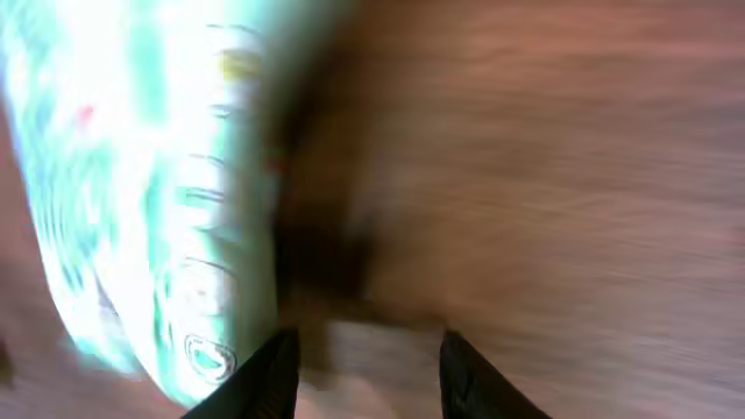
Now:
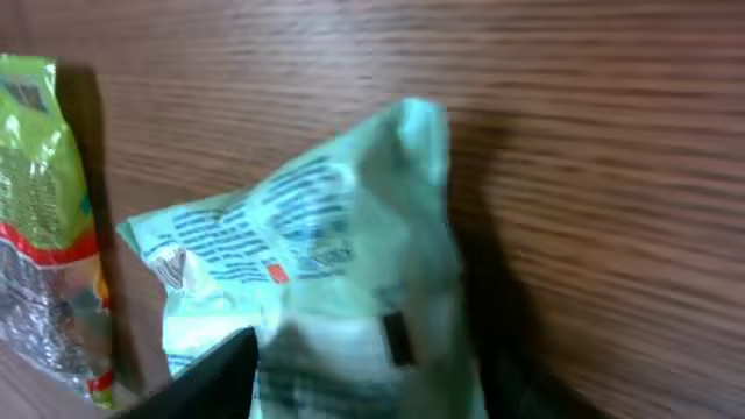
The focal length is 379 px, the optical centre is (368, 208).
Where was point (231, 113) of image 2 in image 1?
out of view
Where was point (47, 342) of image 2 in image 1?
out of view
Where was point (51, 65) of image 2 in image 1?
out of view
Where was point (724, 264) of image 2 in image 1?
[644, 23]
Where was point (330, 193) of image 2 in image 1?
out of view
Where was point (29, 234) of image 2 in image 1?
out of view
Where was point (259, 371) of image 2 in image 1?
moved
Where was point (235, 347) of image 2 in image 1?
on the gripper
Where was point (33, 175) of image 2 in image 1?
out of view
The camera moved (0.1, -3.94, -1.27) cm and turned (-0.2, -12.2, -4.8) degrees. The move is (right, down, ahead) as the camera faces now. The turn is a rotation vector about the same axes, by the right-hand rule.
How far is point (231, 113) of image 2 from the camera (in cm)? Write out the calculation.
Match in image 1: out of view, so can't triangulate
Estimated depth ≈ 12.0 cm
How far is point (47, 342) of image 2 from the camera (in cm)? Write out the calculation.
Match in image 1: out of view, so can't triangulate
Estimated depth ≈ 18.6 cm
